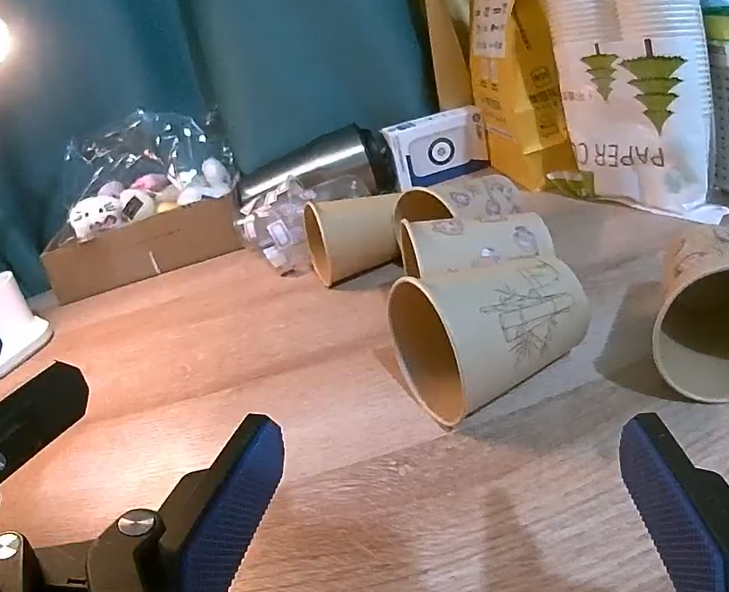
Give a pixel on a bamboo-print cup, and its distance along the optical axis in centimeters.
(484, 334), 20.6 centimeters
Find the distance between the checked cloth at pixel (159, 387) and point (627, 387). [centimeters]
Not found.
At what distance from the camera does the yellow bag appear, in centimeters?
45.6 centimeters.
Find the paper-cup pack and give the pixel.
(626, 68)
